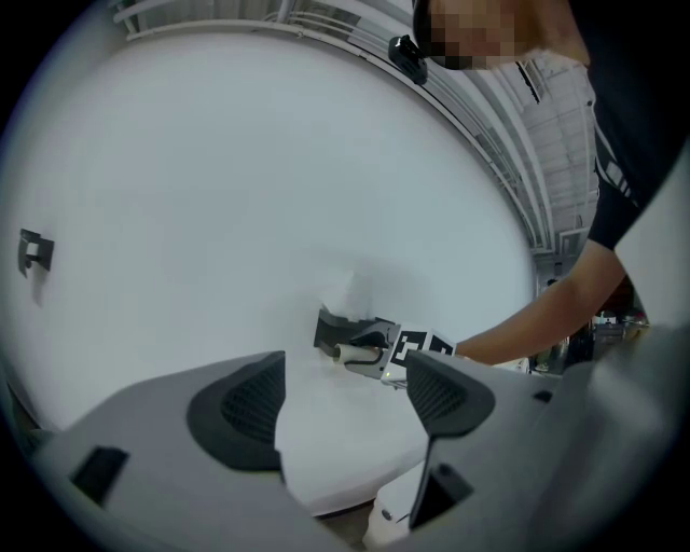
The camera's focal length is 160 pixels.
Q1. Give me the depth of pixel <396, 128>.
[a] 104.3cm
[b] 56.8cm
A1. [b]

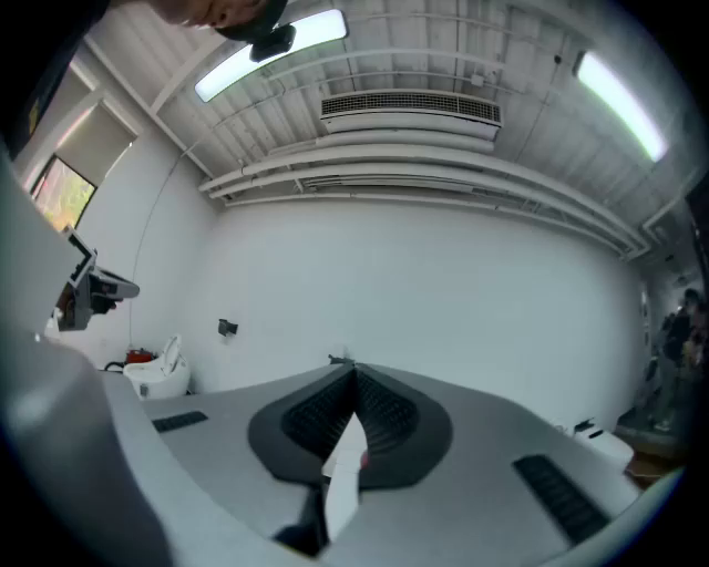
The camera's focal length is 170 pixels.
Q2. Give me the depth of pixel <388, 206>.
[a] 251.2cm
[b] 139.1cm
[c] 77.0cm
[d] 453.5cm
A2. [b]

